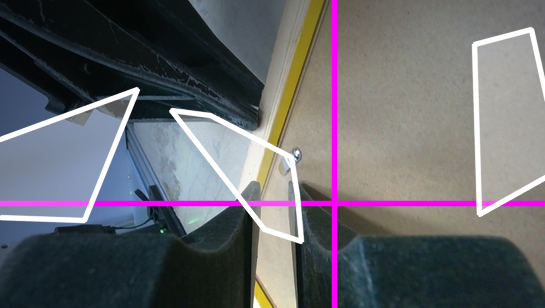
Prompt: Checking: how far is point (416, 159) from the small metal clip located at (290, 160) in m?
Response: They're about 0.069 m apart.

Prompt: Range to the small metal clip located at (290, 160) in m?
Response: It's 0.154 m away.

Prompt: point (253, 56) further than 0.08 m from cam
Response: Yes

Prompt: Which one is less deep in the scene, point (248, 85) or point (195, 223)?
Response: Point (248, 85) is the nearer one.

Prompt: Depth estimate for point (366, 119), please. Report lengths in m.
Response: Estimated at 0.113 m.

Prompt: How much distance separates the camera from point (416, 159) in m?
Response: Point (416, 159) sits about 0.099 m away.

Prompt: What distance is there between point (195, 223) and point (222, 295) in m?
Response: I get 0.301 m.

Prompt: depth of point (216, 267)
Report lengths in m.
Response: Roughly 0.049 m.

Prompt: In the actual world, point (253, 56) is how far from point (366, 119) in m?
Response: About 0.098 m apart.

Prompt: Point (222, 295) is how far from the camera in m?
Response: Point (222, 295) sits about 0.060 m away.

